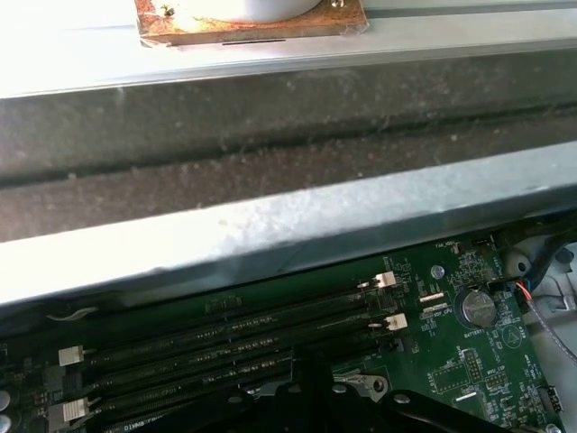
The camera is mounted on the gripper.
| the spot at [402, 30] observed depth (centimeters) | 26.7 |
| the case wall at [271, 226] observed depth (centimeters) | 3.5 |
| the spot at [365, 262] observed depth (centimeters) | 19.4 |
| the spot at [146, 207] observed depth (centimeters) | 3.3 |
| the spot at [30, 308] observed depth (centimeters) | 12.6 |
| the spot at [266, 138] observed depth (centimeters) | 3.6 |
